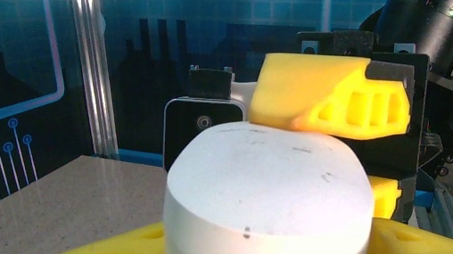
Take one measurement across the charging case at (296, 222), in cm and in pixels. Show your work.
Actual size ~ 3.7 cm
Opposite edges: (164, 222), (371, 222)
Apparent size = 371 - 164 = 207 px
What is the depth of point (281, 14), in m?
0.644
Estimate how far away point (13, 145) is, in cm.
61.9
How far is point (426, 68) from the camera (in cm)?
14.3
